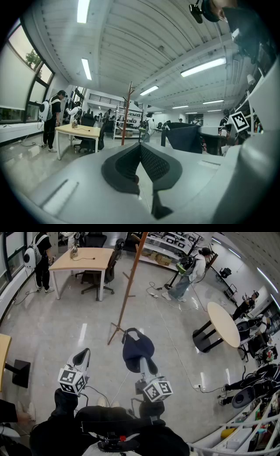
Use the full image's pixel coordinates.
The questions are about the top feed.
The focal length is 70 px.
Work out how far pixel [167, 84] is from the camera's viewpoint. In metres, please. 2.640m
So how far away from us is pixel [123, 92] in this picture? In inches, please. 161.5in
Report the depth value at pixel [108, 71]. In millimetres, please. 2183mm
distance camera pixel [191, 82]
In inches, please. 83.4in
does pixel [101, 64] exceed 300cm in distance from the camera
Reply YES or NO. NO
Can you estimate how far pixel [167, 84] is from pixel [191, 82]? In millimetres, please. 988mm
